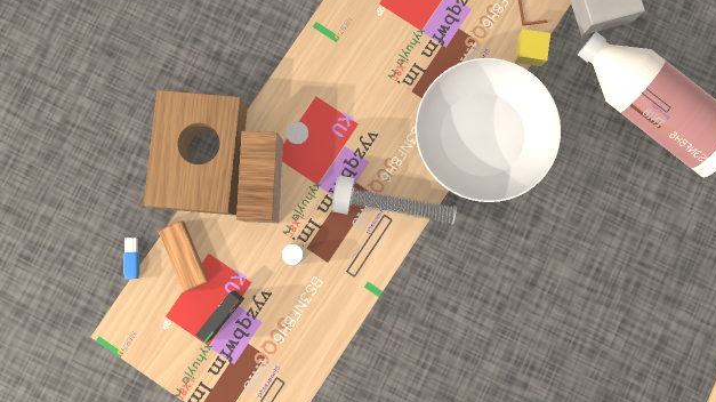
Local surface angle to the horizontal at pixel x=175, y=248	0 degrees
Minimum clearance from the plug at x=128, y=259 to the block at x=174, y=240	25 millimetres
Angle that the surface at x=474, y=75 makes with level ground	45 degrees
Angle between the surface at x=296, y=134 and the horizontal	0 degrees
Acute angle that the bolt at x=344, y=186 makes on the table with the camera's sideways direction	11 degrees
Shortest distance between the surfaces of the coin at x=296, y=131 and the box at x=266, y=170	5 millimetres
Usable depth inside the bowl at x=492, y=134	37 millimetres
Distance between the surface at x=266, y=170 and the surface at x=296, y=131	80 millimetres
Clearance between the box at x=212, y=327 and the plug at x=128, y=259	86 millimetres
